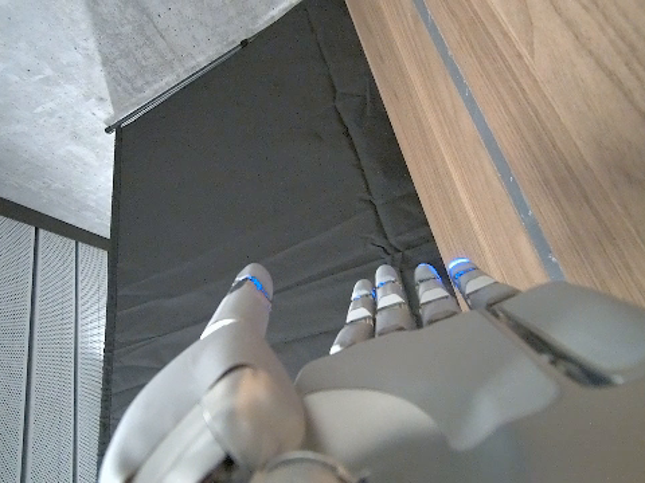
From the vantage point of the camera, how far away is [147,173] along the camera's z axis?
37.29 inches

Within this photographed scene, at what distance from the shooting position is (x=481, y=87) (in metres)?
0.257

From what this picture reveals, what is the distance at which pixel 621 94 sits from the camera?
0.146 metres

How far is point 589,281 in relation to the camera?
193mm

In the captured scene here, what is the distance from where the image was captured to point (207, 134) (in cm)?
90.9

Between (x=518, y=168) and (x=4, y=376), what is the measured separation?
1.750 m

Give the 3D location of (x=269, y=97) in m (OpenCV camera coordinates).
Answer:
(-0.152, -0.374, 0.855)

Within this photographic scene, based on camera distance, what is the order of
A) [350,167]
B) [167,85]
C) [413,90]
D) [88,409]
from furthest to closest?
[88,409] > [167,85] > [350,167] > [413,90]

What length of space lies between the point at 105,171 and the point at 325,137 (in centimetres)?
114.2

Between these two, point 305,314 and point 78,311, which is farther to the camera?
point 78,311

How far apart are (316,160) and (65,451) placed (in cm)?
159.1

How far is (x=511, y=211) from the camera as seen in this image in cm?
26.0

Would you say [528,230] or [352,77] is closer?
[528,230]

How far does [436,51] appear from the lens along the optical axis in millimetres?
326

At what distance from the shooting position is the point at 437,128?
371 millimetres

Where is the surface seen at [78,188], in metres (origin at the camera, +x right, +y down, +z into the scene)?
(-1.152, -0.229, 1.374)

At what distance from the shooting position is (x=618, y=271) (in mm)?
170

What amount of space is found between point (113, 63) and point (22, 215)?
97.1 centimetres

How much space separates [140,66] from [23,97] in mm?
392

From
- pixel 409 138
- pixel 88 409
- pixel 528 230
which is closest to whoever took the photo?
pixel 528 230

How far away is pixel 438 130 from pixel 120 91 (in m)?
1.119

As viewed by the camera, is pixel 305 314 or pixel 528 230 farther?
pixel 305 314

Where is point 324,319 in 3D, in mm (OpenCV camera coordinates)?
(3, 155, 630)
